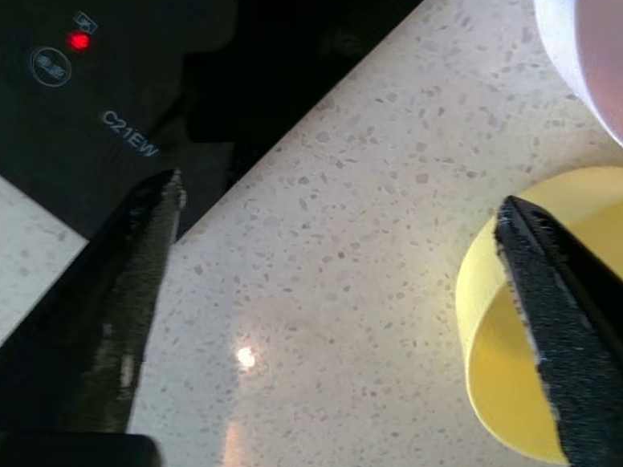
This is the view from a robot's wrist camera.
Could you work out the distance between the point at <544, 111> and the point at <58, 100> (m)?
My estimate is 0.172 m.
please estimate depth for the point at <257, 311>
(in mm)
That's 223 mm.
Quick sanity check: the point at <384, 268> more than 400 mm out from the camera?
No.
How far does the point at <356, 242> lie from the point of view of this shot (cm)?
Its depth is about 21.3 cm.
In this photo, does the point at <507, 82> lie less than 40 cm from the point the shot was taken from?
Yes.
